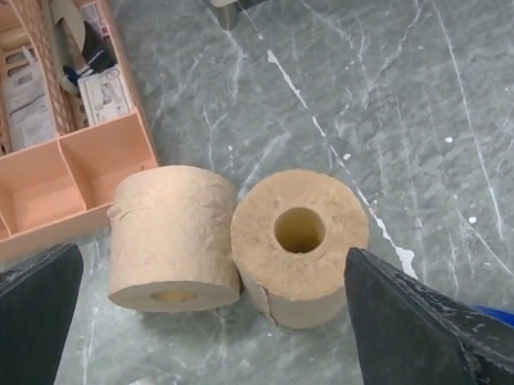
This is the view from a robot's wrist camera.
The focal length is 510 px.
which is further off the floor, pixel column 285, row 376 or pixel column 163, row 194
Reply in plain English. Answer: It's pixel column 163, row 194.
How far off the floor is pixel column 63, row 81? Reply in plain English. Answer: Its height is 44 mm.
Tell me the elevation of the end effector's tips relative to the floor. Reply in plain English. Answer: The drop is 345 mm.
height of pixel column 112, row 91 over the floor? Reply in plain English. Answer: Its height is 40 mm.
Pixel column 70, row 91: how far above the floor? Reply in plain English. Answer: Its height is 34 mm.
